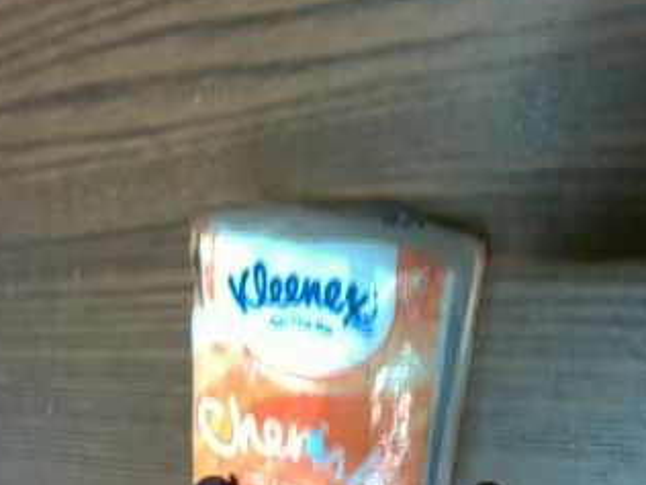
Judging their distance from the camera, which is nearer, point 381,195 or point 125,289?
point 381,195

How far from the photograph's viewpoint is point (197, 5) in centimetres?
13.9

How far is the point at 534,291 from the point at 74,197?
0.373ft

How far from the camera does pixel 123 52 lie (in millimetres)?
151

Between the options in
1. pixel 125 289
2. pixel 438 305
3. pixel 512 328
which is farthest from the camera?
pixel 125 289

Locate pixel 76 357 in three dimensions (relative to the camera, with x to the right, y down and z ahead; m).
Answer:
(-0.069, 0.032, 0.187)

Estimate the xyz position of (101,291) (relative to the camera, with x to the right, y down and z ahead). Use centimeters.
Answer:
(-5.7, 1.3, 17.5)

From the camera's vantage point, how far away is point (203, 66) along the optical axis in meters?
0.143

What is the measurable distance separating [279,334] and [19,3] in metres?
0.104

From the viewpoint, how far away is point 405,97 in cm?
12.6

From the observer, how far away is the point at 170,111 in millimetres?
150

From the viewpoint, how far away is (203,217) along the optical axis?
154mm

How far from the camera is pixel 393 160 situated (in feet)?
0.427

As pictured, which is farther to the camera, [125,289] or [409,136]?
[125,289]

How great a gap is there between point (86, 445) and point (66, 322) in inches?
1.57

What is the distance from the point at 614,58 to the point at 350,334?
0.208 ft

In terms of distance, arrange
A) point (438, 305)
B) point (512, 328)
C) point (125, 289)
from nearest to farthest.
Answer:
point (438, 305) < point (512, 328) < point (125, 289)

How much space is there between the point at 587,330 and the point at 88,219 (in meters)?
0.121

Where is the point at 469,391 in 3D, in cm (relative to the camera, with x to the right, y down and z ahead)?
(3.1, 3.1, 13.7)

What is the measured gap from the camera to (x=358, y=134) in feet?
0.433

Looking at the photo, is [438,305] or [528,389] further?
[528,389]

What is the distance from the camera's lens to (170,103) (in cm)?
14.9
